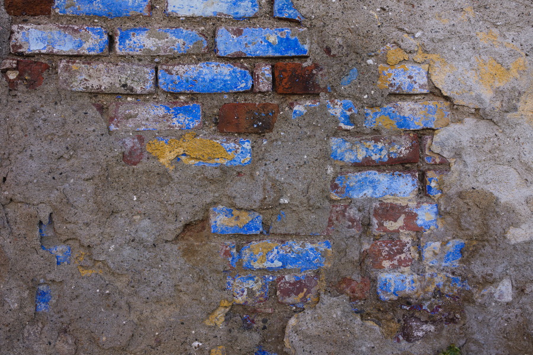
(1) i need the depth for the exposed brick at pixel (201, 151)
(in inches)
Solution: 48.9 in
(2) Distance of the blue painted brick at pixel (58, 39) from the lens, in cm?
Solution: 120.0 cm
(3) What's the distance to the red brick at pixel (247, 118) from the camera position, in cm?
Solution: 124.8 cm
